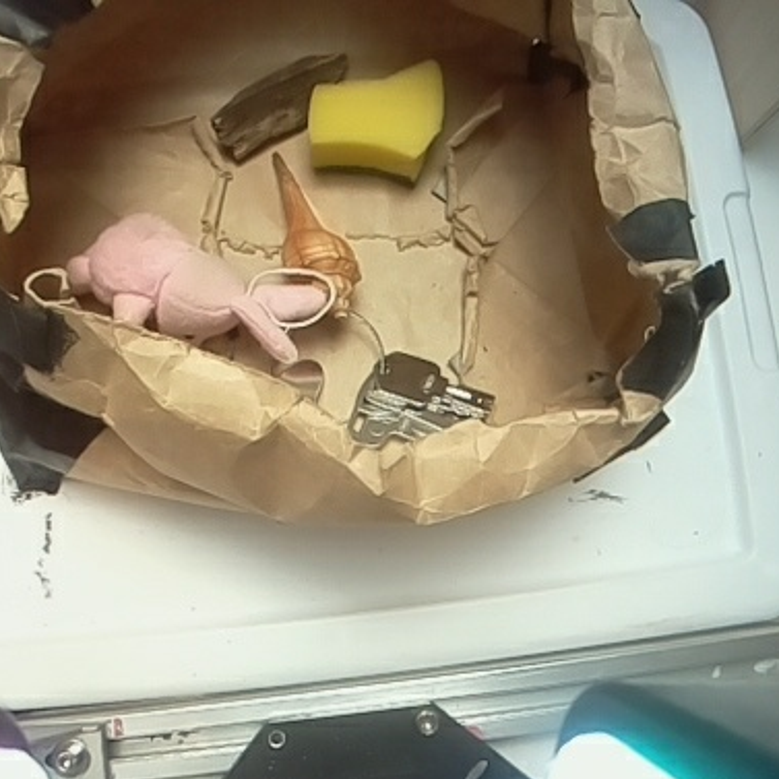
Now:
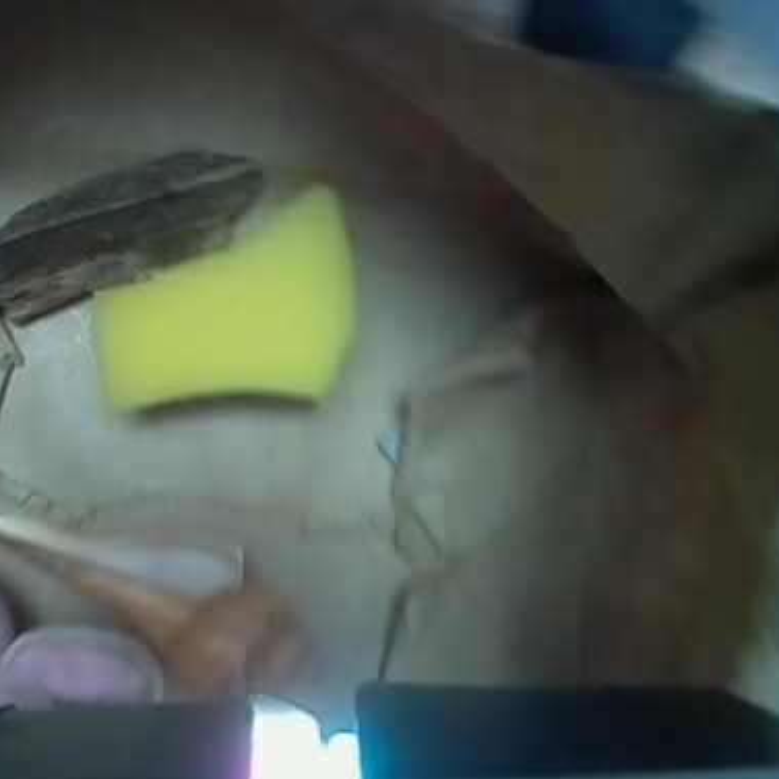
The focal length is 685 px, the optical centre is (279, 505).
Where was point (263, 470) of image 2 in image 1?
[368, 210]
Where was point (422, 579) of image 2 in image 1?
[474, 258]
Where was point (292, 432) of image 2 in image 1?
[381, 188]
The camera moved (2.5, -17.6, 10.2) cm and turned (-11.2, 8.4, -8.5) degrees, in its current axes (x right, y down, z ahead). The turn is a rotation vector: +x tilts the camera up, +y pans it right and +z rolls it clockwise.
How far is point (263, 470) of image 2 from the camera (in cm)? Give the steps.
In image 1: (368, 210)
Lens distortion: small
With the camera's turn undone = (368, 210) rotated by (11.2, -8.4, 8.5) degrees = (329, 51)
Parallax in y = 51 − 470 = -419 px
Pixels from centre = 51 − 505 = -454 px
Depth = (focal length × move down − pixels from centre × move ahead) ÷ parallax = (685 × (-17.6) − (-454) × 10.2) ÷ (-419) = (-12056 − (-4630.8)) ÷ (-419) = -7425.2 ÷ (-419) = 17.7 cm
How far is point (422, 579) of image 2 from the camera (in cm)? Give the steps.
In image 1: (474, 258)
Lens distortion: small
With the camera's turn undone = (474, 258) rotated by (11.2, -8.4, 8.5) degrees = (428, 133)
Parallax in y = 133 − 579 = -446 px
Pixels from centre = 133 − 505 = -372 px
Depth = (focal length × move down − pixels from centre × move ahead) ÷ parallax = (685 × (-17.6) − (-372) × 10.2) ÷ (-446) = (-12056 − (-3794.4)) ÷ (-446) = -8261.6 ÷ (-446) = 18.5 cm
